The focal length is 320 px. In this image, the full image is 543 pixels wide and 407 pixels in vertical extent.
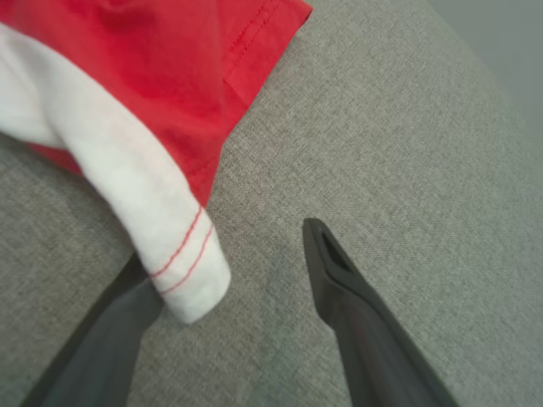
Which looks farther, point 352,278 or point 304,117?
point 304,117

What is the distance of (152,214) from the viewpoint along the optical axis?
6.8 centimetres

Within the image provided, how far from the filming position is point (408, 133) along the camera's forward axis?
0.17 metres

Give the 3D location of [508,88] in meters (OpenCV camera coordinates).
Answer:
(0.189, -0.092, 0.279)

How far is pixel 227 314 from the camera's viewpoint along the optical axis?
0.10m

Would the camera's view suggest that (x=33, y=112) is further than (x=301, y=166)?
No

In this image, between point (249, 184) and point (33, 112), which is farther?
point (249, 184)

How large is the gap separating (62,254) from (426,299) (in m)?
0.13

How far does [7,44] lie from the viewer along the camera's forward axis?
0.240 ft

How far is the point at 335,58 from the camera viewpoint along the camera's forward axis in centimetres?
15.9

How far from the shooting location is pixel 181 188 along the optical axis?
7.4cm

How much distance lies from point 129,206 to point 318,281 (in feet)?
0.17

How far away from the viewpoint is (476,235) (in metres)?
0.17

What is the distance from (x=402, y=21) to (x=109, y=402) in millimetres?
250

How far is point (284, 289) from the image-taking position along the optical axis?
0.11 metres

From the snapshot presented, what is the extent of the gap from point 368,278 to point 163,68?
3.94 inches

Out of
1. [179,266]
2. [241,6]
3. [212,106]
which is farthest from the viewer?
[241,6]

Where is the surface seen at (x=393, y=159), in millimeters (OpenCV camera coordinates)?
(55, -20, 155)

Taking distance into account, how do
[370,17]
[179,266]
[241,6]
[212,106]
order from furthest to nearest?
[370,17], [241,6], [212,106], [179,266]

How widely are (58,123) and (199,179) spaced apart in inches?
1.53

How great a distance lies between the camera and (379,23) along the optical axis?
198 millimetres

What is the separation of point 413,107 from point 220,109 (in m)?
0.12

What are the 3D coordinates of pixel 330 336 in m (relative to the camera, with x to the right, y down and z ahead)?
(0.019, 0.044, 0.110)
